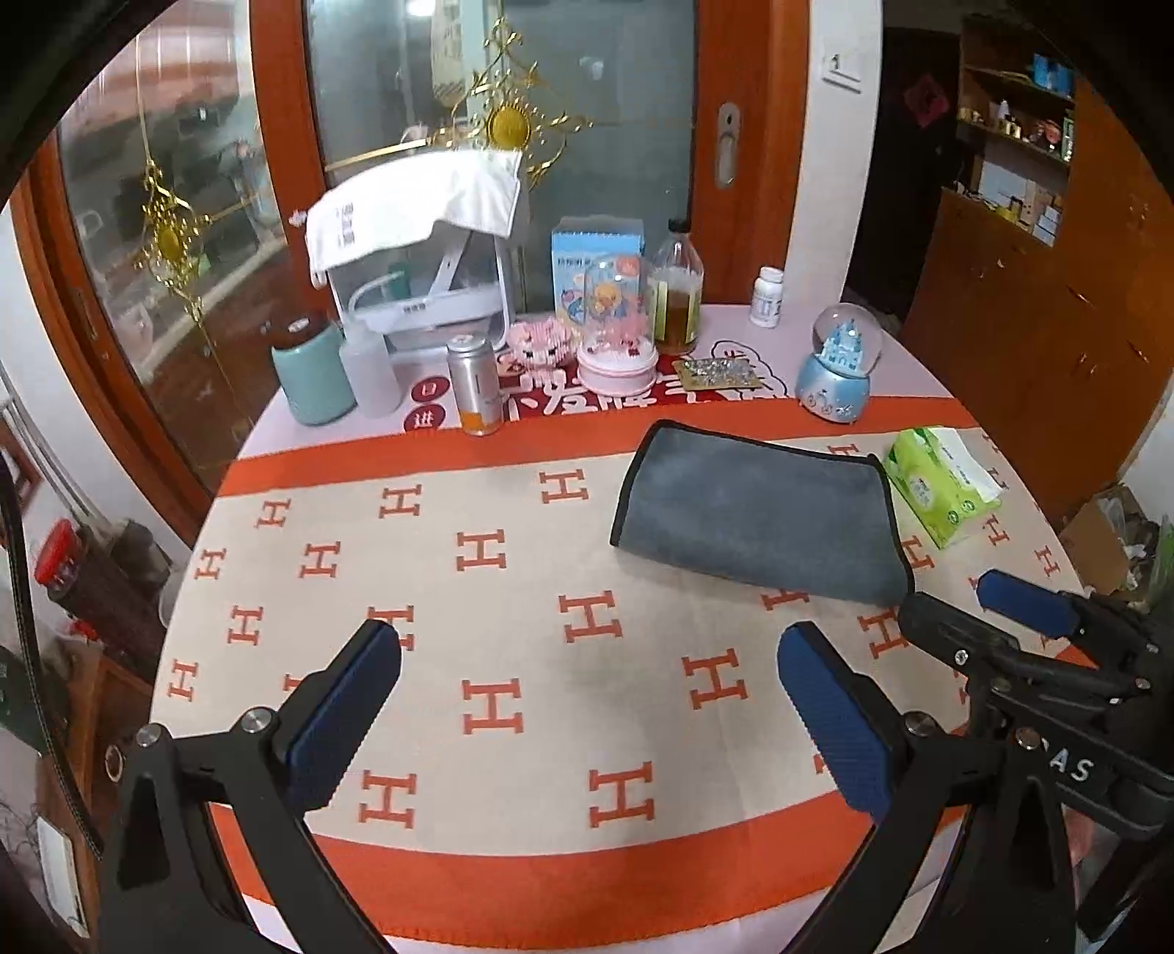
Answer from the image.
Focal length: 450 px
From this photo, how wide is the metal can? Use inches.
2.0 inches
Compute the norm of the vector from the grey towel at column 719, row 505 to the metal can at column 470, row 356. Use inches.
11.7 inches
Camera distance of the grey towel? Use inches.
16.9 inches
distance camera the metal can
Use inches.
17.9 inches
